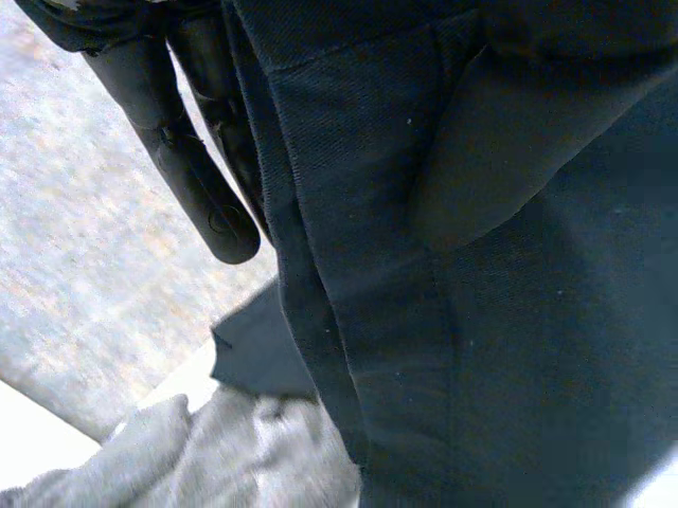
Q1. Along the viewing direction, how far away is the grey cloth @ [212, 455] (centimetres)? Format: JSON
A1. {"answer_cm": 29.1}

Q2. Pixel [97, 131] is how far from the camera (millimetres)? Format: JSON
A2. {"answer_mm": 501}

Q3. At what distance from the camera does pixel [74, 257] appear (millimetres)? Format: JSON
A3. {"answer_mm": 525}

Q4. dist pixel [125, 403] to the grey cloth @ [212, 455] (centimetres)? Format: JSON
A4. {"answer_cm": 37.3}

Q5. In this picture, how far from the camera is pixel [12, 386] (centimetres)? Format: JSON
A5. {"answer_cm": 51.8}

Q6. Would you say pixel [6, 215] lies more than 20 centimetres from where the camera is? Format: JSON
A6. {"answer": true}

